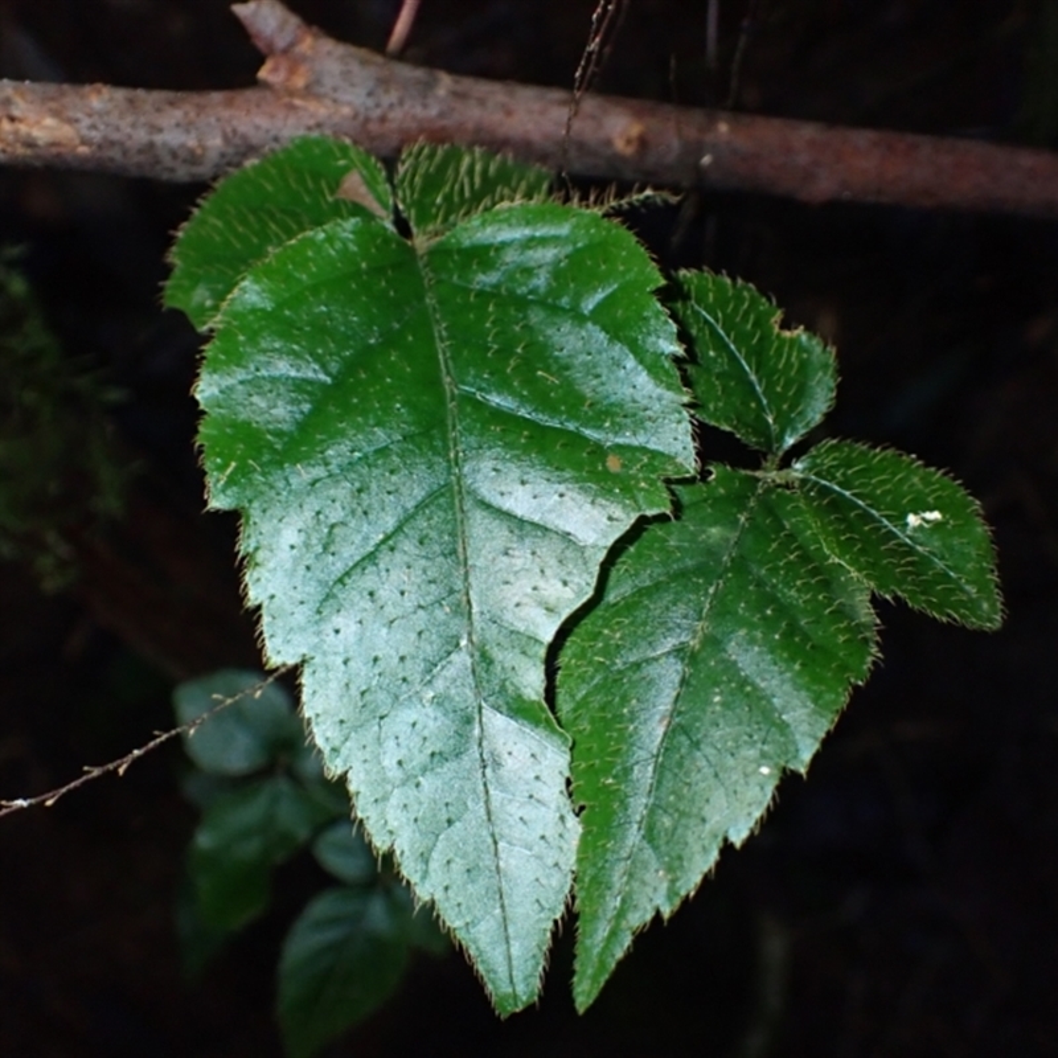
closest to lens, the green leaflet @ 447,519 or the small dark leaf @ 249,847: green leaflet
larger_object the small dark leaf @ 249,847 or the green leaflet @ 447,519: green leaflet
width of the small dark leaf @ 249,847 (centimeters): 1
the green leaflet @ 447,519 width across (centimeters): 3
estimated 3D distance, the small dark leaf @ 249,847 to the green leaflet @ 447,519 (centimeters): 9
